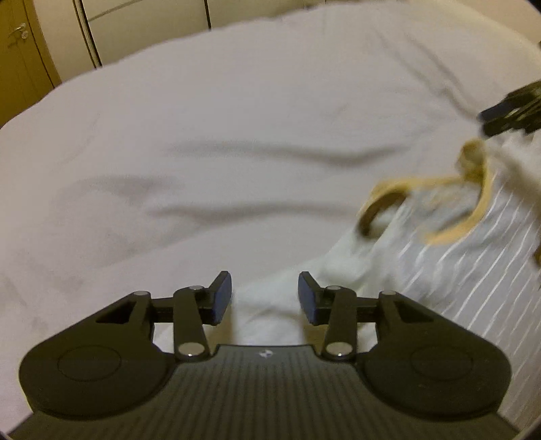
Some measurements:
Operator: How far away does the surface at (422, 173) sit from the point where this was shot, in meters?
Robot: 0.264 m.
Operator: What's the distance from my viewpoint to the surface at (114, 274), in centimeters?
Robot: 19.8 cm.
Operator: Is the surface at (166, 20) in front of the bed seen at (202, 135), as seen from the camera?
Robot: No.
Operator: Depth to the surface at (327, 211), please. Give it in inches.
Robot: 9.3 in.
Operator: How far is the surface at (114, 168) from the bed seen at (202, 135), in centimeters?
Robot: 11.6 cm.
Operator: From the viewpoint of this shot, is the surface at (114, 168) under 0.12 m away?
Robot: No.
